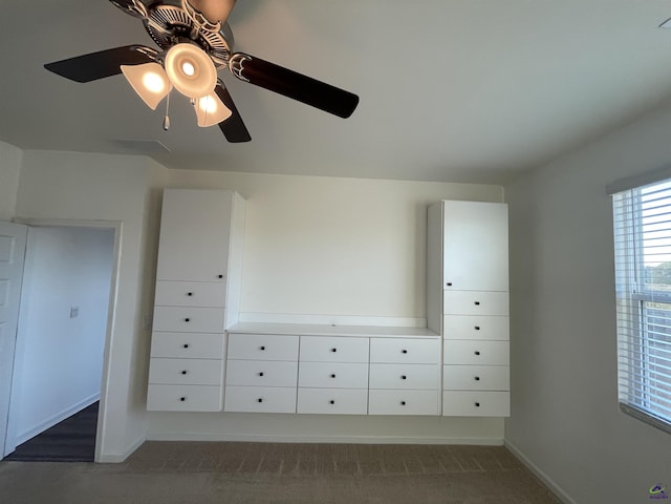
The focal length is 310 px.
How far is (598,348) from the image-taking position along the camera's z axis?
78.3 inches

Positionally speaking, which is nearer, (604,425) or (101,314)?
(604,425)

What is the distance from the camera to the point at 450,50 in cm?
129

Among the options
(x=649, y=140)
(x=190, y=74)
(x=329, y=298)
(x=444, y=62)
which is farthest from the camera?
(x=329, y=298)

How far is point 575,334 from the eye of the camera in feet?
7.14

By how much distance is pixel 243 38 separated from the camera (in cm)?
124

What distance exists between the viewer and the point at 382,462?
8.41 feet

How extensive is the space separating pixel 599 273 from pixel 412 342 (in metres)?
1.36

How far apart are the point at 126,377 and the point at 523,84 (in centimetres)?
334

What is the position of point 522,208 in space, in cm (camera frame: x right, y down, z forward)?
(172, -40, 282)

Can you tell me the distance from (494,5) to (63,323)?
4116mm

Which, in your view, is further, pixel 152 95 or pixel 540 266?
pixel 540 266

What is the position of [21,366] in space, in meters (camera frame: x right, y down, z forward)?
(-2.60, 0.95, 2.54)

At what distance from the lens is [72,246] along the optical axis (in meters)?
3.14

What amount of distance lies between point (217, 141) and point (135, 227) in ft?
3.43

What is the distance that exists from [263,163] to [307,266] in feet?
3.37

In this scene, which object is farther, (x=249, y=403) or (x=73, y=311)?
(x=73, y=311)

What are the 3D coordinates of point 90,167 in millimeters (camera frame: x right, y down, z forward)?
(-2071, -714, 2592)

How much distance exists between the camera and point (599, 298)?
1.99 metres

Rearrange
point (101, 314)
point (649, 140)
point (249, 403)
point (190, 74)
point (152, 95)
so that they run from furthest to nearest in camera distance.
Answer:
point (101, 314) → point (249, 403) → point (649, 140) → point (152, 95) → point (190, 74)

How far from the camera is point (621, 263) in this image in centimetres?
186

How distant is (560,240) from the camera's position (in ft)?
7.69

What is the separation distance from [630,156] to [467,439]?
2.61m
